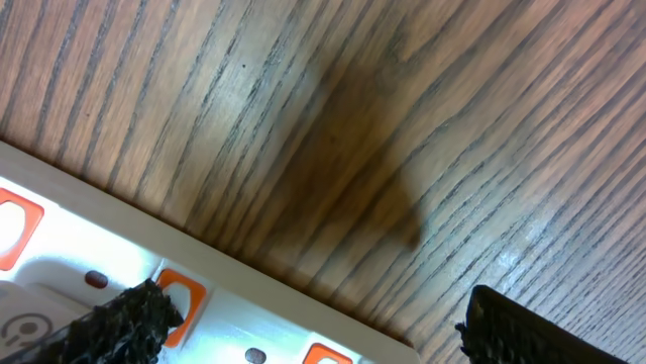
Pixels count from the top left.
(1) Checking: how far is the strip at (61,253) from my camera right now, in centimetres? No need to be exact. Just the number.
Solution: 10
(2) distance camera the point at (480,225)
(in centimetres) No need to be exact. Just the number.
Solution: 12
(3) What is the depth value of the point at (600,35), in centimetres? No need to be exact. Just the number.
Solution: 10
